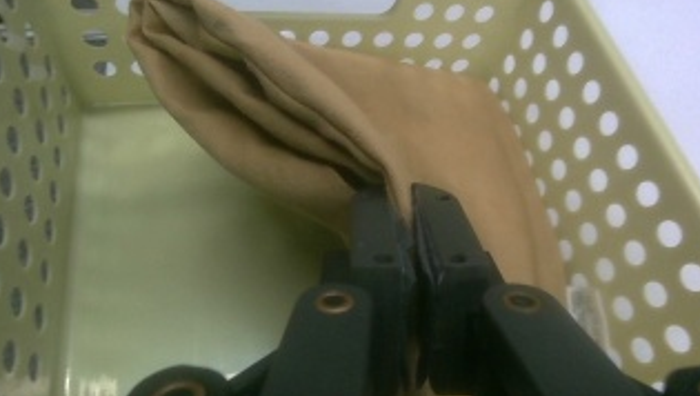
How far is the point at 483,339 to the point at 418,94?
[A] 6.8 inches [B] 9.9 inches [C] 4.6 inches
A
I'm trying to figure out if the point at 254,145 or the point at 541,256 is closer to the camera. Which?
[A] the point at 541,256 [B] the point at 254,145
B
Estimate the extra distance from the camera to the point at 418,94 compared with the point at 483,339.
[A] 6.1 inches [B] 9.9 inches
A
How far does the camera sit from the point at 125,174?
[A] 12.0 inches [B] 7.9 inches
B
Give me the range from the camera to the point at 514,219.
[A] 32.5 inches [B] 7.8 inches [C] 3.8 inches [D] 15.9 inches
B
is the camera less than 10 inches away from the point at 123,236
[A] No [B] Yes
B
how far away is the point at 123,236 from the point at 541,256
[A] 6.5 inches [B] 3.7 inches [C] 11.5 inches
A
